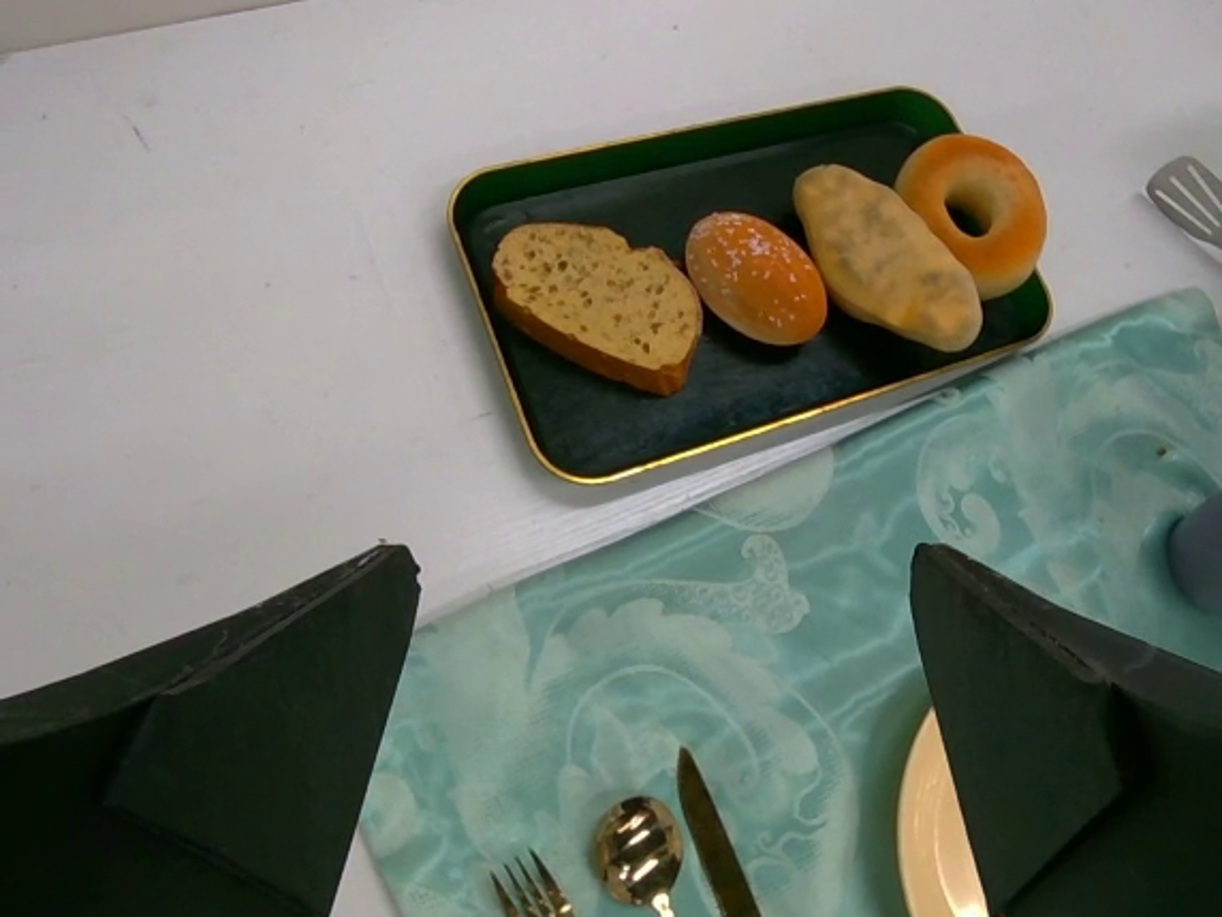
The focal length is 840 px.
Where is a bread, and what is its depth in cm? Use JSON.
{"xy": [757, 278], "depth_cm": 41.9}
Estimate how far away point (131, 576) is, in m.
0.359
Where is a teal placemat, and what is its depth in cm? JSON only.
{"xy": [742, 631], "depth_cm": 40.3}
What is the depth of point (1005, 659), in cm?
10.4
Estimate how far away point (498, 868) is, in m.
0.350
